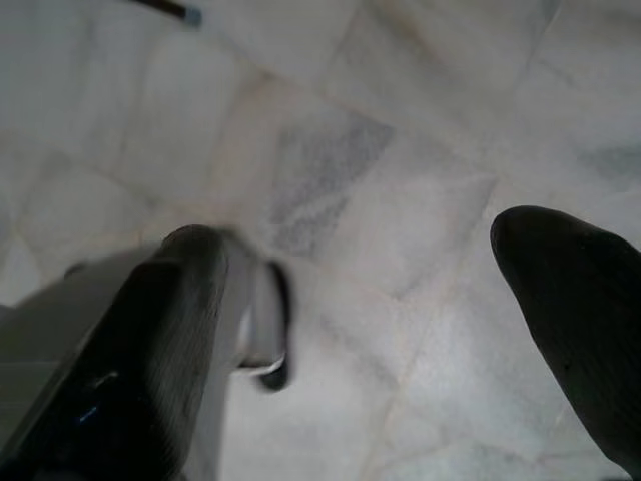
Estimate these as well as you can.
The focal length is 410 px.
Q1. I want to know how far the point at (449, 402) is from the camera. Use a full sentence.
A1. The point at (449, 402) lies at roughly 24.2 inches from the camera.

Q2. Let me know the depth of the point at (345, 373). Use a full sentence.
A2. The estimated depth of the point at (345, 373) from the camera is 24.3 inches.

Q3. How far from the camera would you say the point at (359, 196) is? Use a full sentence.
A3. Along the camera's viewing axis, the point at (359, 196) is 24.3 inches out.

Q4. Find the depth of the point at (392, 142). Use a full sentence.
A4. The depth of the point at (392, 142) is 24.2 inches.

